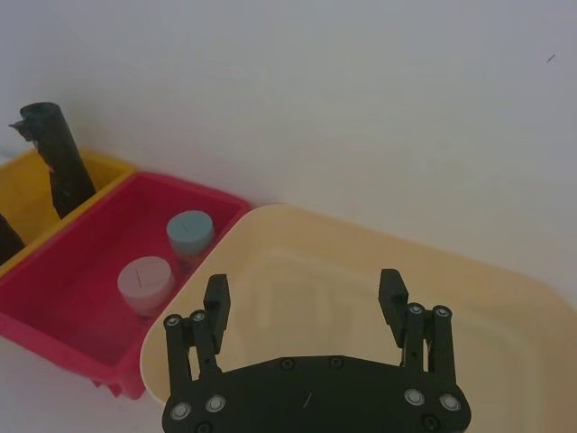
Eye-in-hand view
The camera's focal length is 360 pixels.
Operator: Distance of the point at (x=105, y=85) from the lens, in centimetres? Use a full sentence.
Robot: The point at (x=105, y=85) has a depth from the camera of 43.2 centimetres.
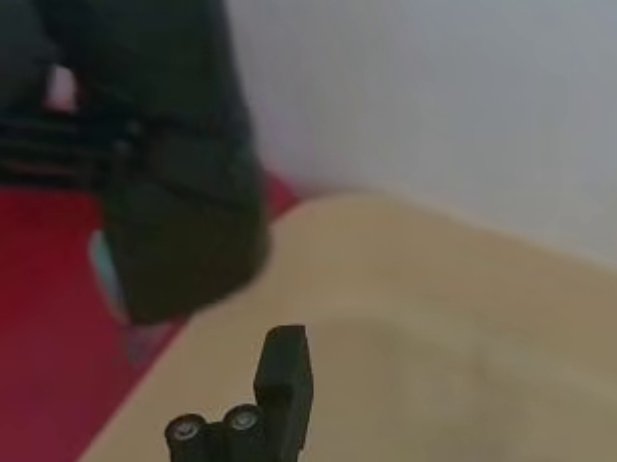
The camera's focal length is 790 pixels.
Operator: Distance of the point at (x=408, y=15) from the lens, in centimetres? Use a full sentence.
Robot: The point at (x=408, y=15) has a depth from the camera of 33.8 centimetres.
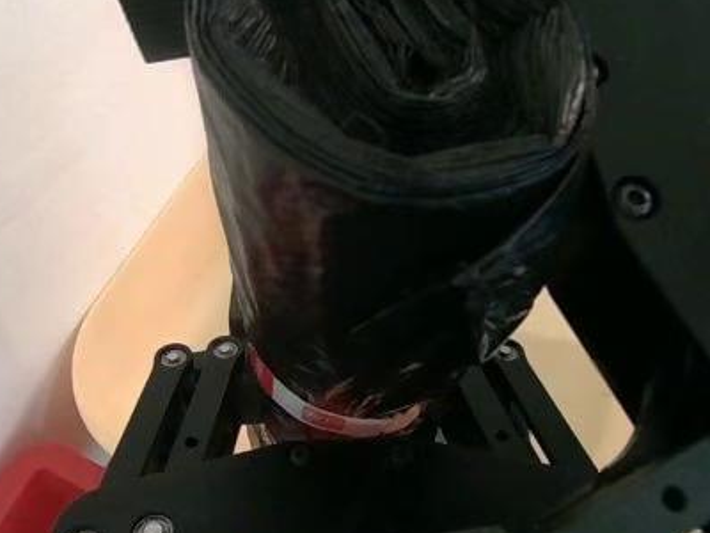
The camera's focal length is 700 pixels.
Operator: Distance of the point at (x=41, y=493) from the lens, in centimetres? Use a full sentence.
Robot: The point at (x=41, y=493) has a depth from the camera of 26.3 centimetres.
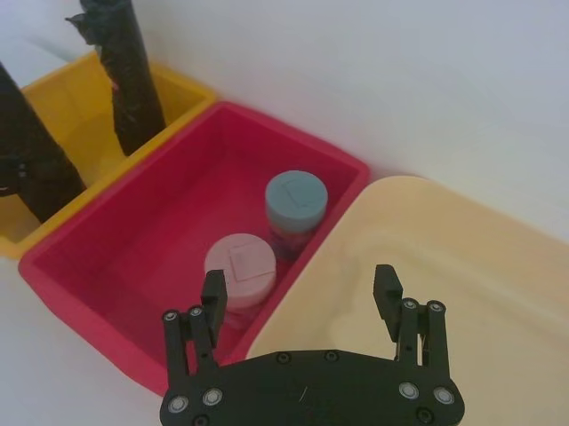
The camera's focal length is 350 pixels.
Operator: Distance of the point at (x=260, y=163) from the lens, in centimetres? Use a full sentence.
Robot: The point at (x=260, y=163) has a depth from the camera of 38.8 centimetres.
